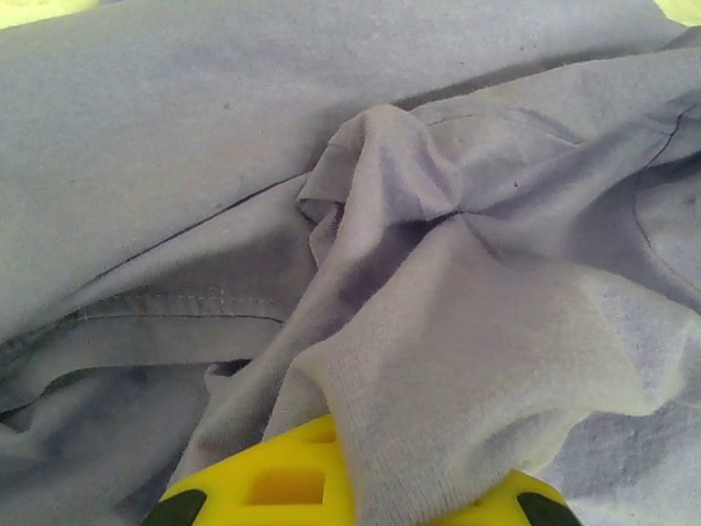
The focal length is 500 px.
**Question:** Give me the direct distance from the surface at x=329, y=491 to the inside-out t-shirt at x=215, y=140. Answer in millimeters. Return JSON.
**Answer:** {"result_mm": 121}

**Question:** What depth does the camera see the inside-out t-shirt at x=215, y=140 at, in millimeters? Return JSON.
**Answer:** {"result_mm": 158}

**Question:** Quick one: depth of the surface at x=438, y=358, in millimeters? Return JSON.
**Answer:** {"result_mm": 80}

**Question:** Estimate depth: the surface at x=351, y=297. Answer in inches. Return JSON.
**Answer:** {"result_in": 5}

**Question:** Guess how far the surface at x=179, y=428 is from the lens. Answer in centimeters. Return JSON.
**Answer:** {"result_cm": 15}

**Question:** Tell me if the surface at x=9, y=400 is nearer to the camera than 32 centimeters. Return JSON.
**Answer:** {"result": true}

